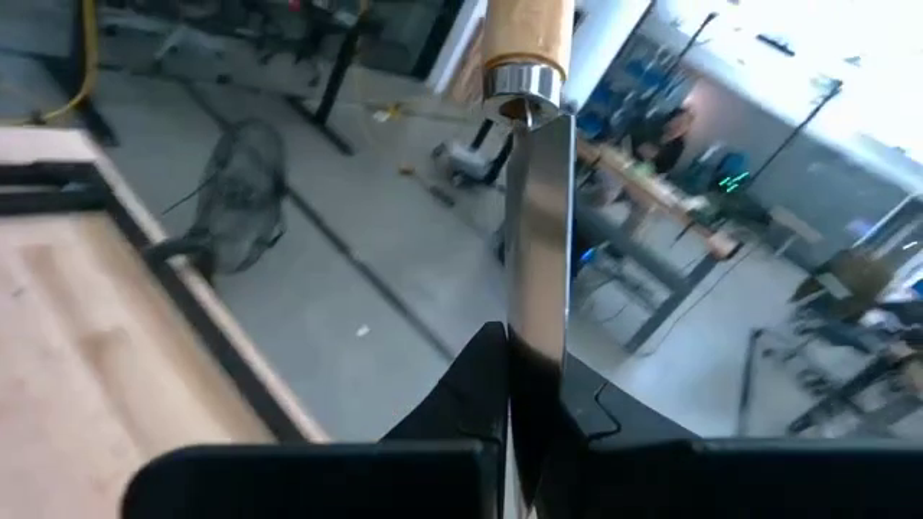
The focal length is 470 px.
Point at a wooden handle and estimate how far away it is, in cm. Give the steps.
Position in the image: (530, 23)
Edges: (486, 32), (570, 39)
Apparent span = √((570 − 486)² + (39 − 32)²) = 84 px
Actual span ≈ 1.6 cm
Distance = focal length × actual span / apparent span = 470 × 1.6 / 84 = 9.0 cm
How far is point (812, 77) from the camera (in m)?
3.874
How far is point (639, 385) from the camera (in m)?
2.685
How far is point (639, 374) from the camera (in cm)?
279.1
